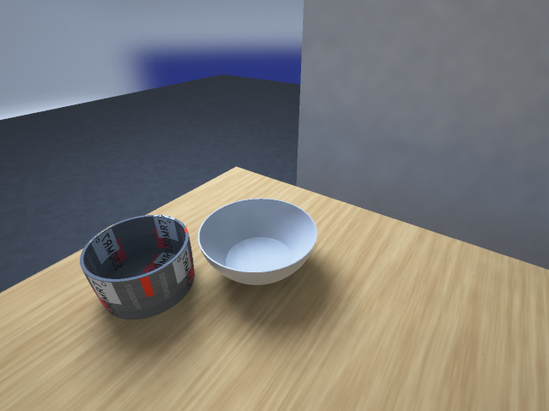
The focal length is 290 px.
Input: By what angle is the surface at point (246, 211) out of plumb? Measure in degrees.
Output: 23°
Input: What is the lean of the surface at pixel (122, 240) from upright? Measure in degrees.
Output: 2°
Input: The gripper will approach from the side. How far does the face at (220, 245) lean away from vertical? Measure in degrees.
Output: 39°
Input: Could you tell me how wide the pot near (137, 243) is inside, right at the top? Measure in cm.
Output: 11.3 centimeters
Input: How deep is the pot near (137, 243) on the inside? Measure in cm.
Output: 6.4 centimeters
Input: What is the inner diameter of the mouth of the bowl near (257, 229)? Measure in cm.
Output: 15.2 centimeters
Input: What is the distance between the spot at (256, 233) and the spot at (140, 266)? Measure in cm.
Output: 17.1 centimeters
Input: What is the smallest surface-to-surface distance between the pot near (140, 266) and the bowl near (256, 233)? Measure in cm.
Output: 1.0 centimeters
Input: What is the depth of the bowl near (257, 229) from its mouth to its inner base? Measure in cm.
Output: 5.2 centimeters
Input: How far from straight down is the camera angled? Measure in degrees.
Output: 57°
